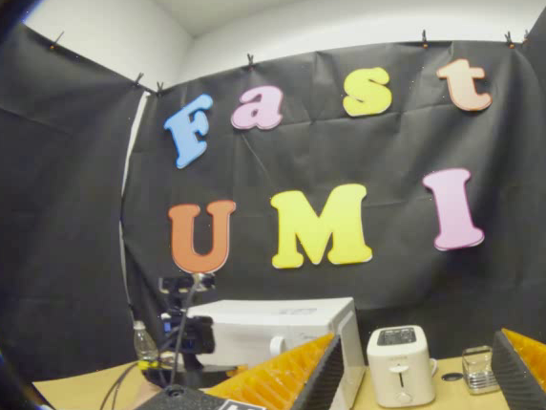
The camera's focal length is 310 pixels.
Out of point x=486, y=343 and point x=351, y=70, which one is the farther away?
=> Out of point x=486, y=343 and point x=351, y=70, the one further from the camera is point x=351, y=70.
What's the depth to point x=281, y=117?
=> From the lens, point x=281, y=117 is about 128.8 cm away.
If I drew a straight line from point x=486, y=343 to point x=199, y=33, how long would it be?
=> The Euclidean distance from point x=486, y=343 to point x=199, y=33 measures 264.0 cm.
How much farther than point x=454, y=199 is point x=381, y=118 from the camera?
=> Subtracting the depth of point x=454, y=199 from that of point x=381, y=118 gives 22.6 cm.
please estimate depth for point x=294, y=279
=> Seen from the camera, point x=294, y=279 lies at a depth of 106.1 cm.
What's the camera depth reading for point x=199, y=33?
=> The range from the camera to point x=199, y=33 is 196.4 cm.
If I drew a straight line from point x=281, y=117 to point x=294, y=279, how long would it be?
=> Point x=281, y=117 and point x=294, y=279 sit about 75.1 cm from each other.
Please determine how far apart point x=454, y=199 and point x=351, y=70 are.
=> In the real scene, point x=454, y=199 and point x=351, y=70 are separated by 80.7 cm, point to point.
